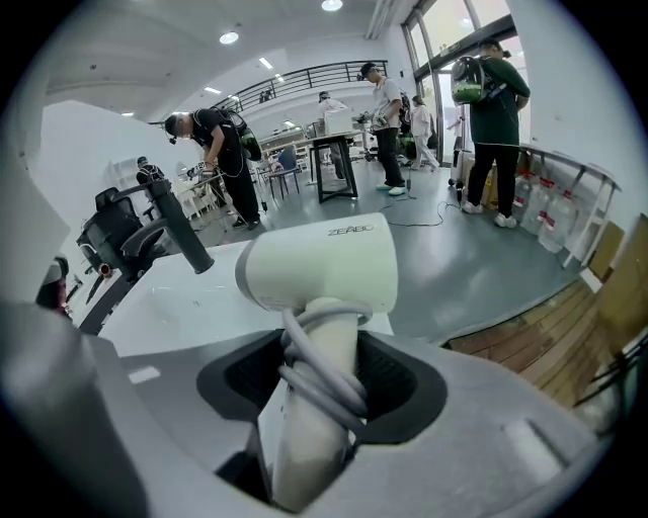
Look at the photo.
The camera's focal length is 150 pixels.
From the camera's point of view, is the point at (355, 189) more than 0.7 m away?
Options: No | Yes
Yes
